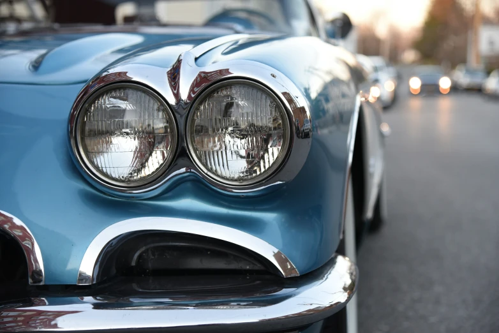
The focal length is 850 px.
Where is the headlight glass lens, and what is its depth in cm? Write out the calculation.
Pixel: (238, 133)
Opposite edges: (203, 96), (272, 171)
Size in the image = √((272 − 203)² + (171 − 96)²) = 102 px
Real size ≈ 14.7 cm
Depth = focal length × real size ÷ size in the image = 850 × 14.7 ÷ 102 = 122.5 cm
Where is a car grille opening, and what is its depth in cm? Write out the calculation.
Pixel: (177, 257)
Opposite edges: (100, 254), (276, 268)
Size in the image = √((276 − 100)² + (268 − 254)²) = 177 px
Real size ≈ 26.6 cm
Depth = focal length × real size ÷ size in the image = 850 × 26.6 ÷ 177 = 127.7 cm
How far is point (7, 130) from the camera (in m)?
1.28
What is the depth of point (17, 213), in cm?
124.7
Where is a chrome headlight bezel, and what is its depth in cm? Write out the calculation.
Pixel: (83, 157)
Opposite edges: (77, 101), (159, 181)
Size in the image = √((159 − 77)² + (181 − 101)²) = 115 px
Real size ≈ 16.7 cm
Depth = focal length × real size ÷ size in the image = 850 × 16.7 ÷ 115 = 123.4 cm
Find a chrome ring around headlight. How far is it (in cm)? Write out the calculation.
Pixel: (124, 136)
Opposite edges: (94, 92), (155, 180)
Size in the image = √((155 − 94)² + (180 − 92)²) = 107 px
Real size ≈ 15.7 cm
Depth = focal length × real size ÷ size in the image = 850 × 15.7 ÷ 107 = 124.7 cm
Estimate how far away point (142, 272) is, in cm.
129.0
